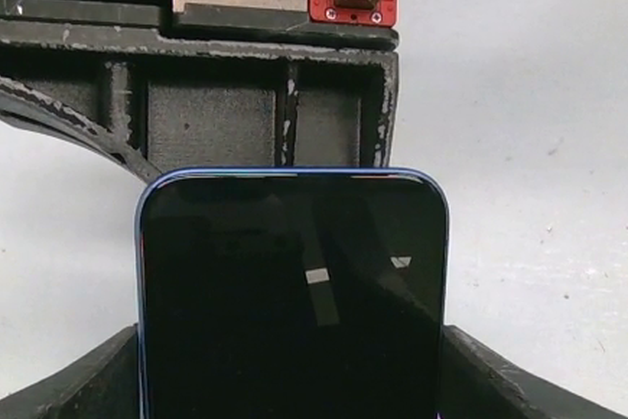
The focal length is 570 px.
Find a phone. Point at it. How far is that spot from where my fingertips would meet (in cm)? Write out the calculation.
Where the fingertips would meet: at (292, 334), depth ≈ 14.9 cm
Phone: at (292, 285), depth ≈ 12.8 cm
Ahead = object depth - fingertip depth = 12.8 - 14.9 = -2.1 cm
Right of the fingertips ≈ 0.0 cm
Down from the fingertips ≈ -1.4 cm
Distance = sqrt(ahead^2 + right^2 + down^2) = sqrt((-2.1)^2 + 0.0^2 + (-1.4)^2) = 2.5 cm
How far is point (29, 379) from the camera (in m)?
0.35
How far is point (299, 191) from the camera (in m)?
0.13
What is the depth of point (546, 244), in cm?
26.9
